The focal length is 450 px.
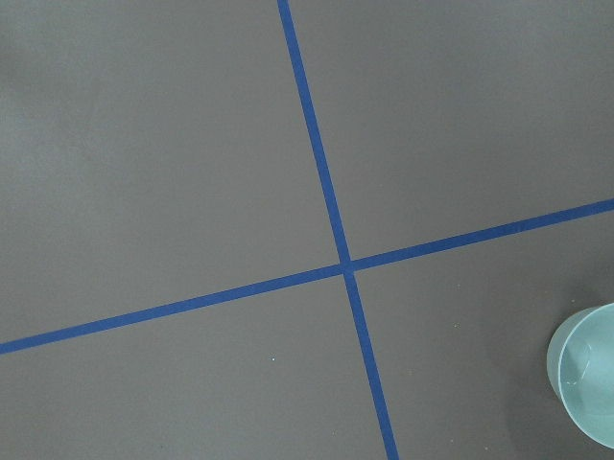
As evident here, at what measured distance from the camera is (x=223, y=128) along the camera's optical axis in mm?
428

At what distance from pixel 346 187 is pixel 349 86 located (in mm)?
96

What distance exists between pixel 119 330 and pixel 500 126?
0.408 m

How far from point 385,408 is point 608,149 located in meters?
0.315

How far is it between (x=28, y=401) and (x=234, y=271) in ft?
0.784

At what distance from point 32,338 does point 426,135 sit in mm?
427

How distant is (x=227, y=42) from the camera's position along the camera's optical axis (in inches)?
16.93

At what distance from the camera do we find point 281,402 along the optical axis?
1.368 ft

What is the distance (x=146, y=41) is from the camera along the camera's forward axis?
43.5 centimetres

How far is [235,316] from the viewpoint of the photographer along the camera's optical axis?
0.422m

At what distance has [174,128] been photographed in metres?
0.430

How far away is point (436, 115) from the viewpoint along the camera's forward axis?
41.6 cm

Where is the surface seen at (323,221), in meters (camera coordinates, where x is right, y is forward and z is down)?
(0.016, 0.420, -0.010)

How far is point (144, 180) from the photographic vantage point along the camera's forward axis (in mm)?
431

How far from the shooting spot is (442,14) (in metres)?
0.419

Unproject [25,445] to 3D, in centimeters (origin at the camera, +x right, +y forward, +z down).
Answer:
(-27.4, 43.0, 20.8)

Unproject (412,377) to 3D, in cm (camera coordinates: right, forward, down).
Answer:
(9.7, 41.1, 13.4)

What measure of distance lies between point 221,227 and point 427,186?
198mm
